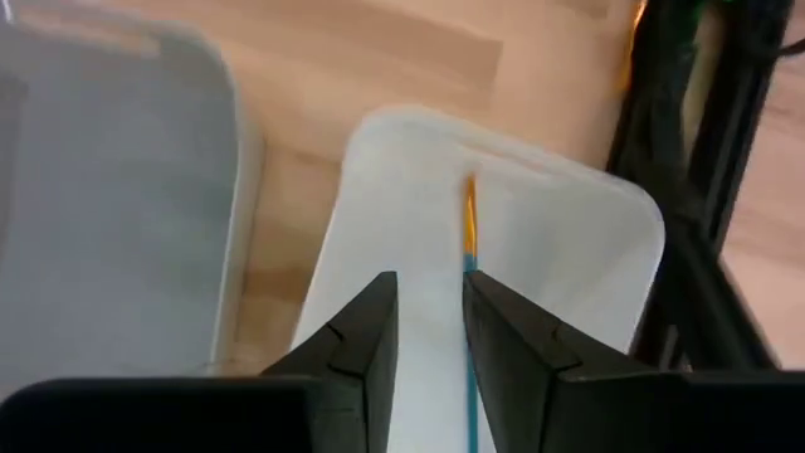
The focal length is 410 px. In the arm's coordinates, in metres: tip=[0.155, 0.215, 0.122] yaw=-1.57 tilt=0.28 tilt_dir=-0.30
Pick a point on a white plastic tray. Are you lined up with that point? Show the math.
White plastic tray: pixel (599, 256)
Going straight down, the gripper lands at: (401, 236)
Offset right in the picture ≈ 0.078 m
Offset up in the picture ≈ 0.000 m
Picture right, in the arm's axes = (cos(yaw), sin(yaw)) = (cos(-1.57), sin(-1.57)) = (0.001, -1.000)
Picture up, in the arm's axes = (-sin(yaw), cos(yaw)) = (1.000, 0.001)
Move = offset right × picture right + offset up × picture up = 0.078 × (0.001, -1.000) + 0.000 × (1.000, 0.001) = (0.000, -0.078) m
New position = tip + move = (0.155, 0.215) + (0.000, -0.078) = (0.155, 0.137) m
Length of the move = √(0.000² + (-0.078)²) = 0.078 m
Lined up (within 0.02 m)? 0.078 ≥ 0.02, so no
